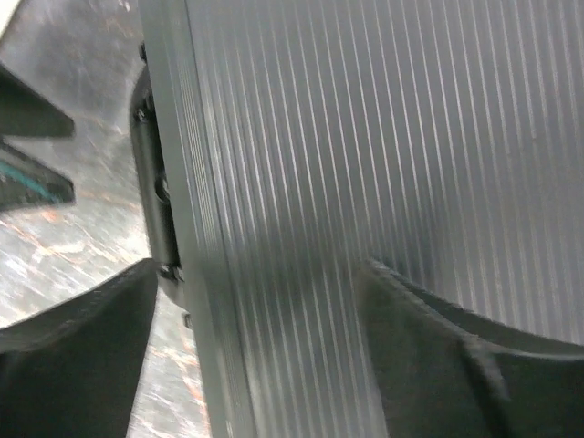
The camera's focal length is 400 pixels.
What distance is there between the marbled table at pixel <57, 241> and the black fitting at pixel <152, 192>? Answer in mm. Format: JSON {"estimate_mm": 88}
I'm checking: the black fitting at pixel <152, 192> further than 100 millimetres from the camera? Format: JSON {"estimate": true}
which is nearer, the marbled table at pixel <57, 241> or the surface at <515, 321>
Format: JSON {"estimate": "surface at <515, 321>"}
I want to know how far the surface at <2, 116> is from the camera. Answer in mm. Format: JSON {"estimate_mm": 217}
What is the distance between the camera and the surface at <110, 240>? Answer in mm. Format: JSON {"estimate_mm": 264}
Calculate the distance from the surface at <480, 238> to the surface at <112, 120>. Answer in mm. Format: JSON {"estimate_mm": 232}
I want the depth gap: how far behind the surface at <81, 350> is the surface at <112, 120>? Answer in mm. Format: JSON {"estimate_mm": 178}
